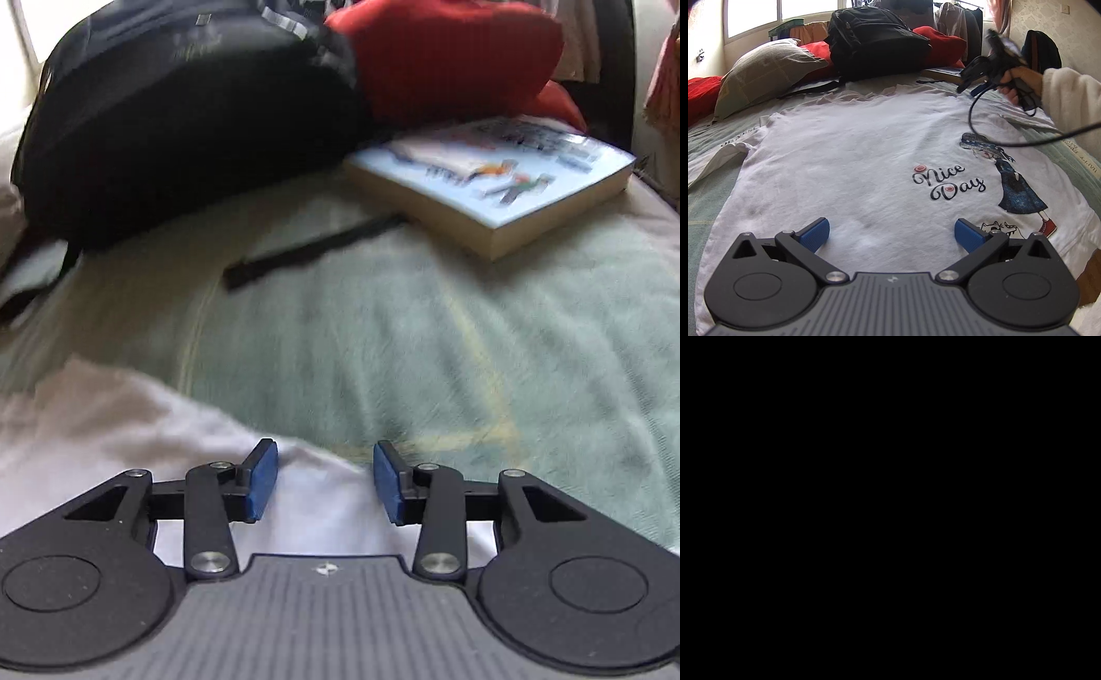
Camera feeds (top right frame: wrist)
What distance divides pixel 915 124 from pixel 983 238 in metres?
0.23

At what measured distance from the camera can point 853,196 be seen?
0.592 feet

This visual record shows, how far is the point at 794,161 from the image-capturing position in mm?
221

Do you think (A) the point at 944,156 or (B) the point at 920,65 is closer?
(A) the point at 944,156

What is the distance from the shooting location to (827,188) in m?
0.19

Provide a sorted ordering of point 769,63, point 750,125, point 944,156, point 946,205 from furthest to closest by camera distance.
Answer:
point 769,63
point 750,125
point 944,156
point 946,205

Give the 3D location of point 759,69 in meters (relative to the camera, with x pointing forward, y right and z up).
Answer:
(0.464, -0.450, 0.357)

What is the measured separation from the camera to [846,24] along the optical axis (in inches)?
19.31

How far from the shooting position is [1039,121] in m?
0.38

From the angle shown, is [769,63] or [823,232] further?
[769,63]

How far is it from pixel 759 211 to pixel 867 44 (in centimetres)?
52.3

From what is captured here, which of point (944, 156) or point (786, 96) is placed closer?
point (944, 156)

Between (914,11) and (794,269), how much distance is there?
202.2 cm

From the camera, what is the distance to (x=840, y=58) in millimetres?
520

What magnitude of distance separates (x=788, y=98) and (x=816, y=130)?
31.8cm

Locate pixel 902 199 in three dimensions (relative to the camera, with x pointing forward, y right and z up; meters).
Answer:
(0.177, 0.010, -0.023)

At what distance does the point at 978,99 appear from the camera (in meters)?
0.43

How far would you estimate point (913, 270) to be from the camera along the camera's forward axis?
126 millimetres

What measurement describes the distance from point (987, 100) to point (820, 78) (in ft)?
1.82

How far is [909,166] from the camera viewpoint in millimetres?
213

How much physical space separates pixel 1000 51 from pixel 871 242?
1.295 ft

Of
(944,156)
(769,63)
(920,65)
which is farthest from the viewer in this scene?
(920,65)

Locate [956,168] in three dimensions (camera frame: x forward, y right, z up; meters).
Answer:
(0.210, 0.073, 0.007)
